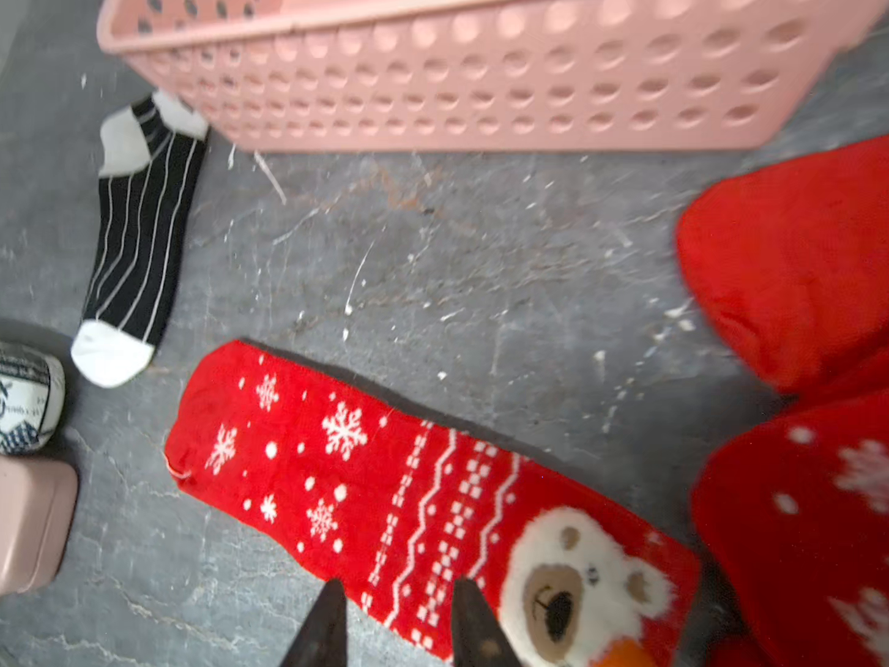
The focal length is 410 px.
Is the snowflake sock @ 400,507 more than 6cm in width? Reply YES or NO.
Answer:
YES.
how long the snowflake sock @ 400,507 in real life
Answer:
23.4cm.
